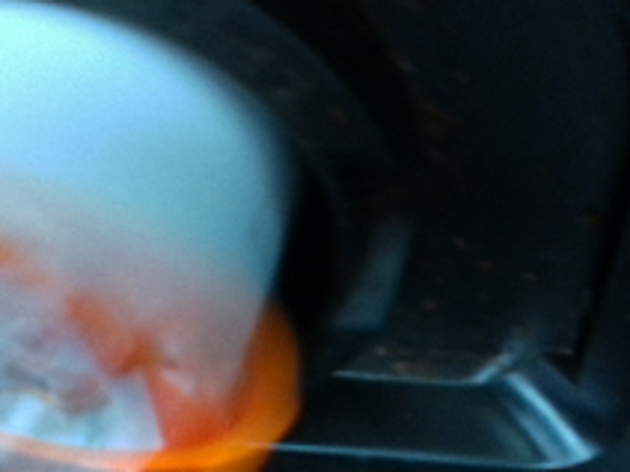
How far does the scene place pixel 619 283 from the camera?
80 millimetres

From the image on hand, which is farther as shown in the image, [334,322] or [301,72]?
[334,322]

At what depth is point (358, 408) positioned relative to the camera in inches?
3.92

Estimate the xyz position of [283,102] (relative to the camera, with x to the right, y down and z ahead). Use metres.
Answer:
(-0.002, -0.010, 0.066)

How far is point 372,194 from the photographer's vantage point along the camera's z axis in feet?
0.243

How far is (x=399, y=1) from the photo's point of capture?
6.6 centimetres

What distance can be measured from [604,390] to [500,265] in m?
0.017

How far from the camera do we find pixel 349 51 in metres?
0.066

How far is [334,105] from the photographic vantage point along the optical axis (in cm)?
6.6

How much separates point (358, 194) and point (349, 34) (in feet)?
0.044

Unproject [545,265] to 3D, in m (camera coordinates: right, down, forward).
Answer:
(0.022, 0.003, 0.084)

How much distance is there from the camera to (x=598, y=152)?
7.3 centimetres

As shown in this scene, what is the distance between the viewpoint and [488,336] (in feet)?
0.306

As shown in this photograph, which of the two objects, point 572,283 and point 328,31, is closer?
point 328,31

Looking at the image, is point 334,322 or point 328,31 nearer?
point 328,31

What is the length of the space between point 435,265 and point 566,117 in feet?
0.070

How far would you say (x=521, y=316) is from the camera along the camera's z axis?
0.090 meters

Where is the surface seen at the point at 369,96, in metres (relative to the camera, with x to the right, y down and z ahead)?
(0.004, -0.010, 0.067)

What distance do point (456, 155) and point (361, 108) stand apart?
1.4 centimetres
